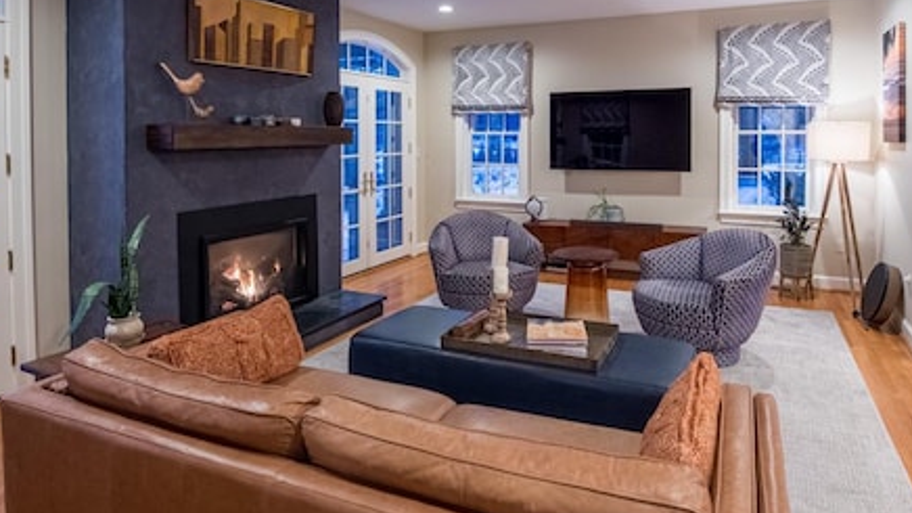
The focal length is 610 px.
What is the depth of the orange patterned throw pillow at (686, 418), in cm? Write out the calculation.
Edge pixels: (710, 353), (665, 461)
Actual size ≈ 28.6 cm
Size in the image = sqrt((710 - 665)^2 + (461 - 353)^2) = 117 px
Depth = focal length * actual size / size in the image = 610 * 28.6 / 117 = 149.1 cm
